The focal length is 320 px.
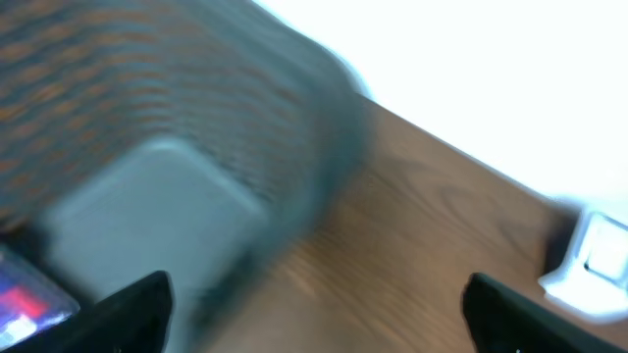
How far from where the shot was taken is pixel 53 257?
361 mm

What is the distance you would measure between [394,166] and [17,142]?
0.475 meters

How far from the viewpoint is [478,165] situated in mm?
558

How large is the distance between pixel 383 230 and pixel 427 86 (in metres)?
0.233

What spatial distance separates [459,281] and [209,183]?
382mm

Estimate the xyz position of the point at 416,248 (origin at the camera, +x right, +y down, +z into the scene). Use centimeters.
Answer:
(14.7, 10.5, 46.9)

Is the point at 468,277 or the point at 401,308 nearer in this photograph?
the point at 401,308

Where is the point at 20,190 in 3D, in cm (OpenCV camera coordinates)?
(-31.5, 1.4, 33.5)

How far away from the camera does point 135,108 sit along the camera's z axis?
399mm

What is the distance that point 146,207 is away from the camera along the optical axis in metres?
0.402

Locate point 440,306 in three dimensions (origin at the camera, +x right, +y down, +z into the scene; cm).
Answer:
(17.0, 17.8, 43.6)

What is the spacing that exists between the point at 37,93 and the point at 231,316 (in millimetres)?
310

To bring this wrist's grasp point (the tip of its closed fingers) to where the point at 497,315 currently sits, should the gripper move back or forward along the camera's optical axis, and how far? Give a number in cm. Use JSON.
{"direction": "back", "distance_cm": 1.8}

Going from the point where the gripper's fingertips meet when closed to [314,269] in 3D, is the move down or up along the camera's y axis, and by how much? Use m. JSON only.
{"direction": "down", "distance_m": 0.091}

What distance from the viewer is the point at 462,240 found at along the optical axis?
0.488m

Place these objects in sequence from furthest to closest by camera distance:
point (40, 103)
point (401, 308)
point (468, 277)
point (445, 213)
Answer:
point (445, 213) > point (468, 277) > point (401, 308) > point (40, 103)

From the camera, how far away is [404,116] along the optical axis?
56.1 centimetres

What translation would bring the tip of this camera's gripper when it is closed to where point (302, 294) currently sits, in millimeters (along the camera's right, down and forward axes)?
(-17, 119, 319)

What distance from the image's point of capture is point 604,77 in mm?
369

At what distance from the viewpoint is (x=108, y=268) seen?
0.363 meters

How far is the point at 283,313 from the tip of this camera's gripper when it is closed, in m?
0.338

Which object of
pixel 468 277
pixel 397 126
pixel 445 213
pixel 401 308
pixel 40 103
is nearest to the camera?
pixel 40 103

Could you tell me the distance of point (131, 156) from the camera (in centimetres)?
42.9

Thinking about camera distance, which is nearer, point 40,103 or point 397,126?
point 40,103

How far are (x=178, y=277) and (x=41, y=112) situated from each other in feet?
0.728

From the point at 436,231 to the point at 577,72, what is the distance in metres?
0.270

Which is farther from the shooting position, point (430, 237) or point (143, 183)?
point (430, 237)
